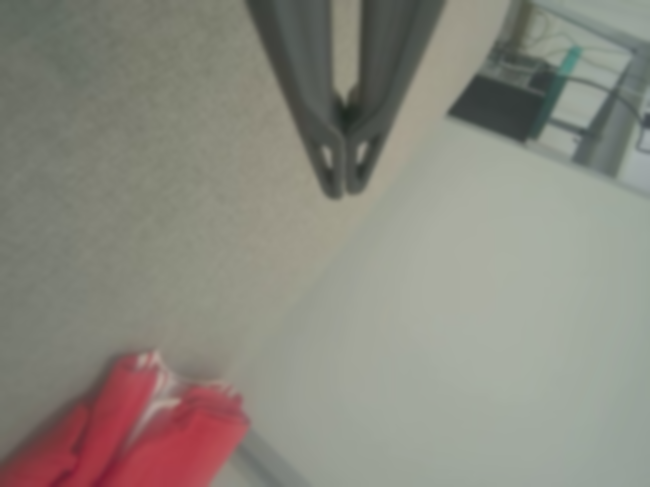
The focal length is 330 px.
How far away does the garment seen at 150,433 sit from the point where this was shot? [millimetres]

I'd say 250 mm.

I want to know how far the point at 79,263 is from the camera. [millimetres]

Somewhere near 179 mm.

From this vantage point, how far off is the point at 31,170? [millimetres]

Its depth is about 142 mm.

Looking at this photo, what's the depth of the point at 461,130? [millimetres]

Close to 996 mm.

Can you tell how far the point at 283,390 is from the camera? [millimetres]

It's roughly 721 mm from the lens.

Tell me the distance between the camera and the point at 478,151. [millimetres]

952 mm or so.

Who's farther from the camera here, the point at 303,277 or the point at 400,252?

The point at 400,252, I'd say.

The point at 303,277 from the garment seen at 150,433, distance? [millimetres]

235 mm or so.

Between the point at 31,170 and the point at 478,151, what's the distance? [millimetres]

1029 mm or so.

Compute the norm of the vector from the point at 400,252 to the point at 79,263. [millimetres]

About 730 mm apart.

